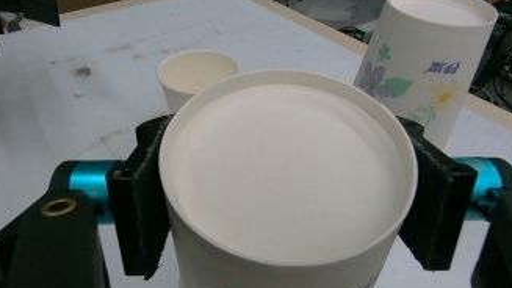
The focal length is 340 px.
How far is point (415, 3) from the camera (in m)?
0.175
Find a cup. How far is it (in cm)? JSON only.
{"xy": [288, 169], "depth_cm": 7.9}
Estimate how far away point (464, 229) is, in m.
0.280
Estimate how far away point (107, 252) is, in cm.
25.5
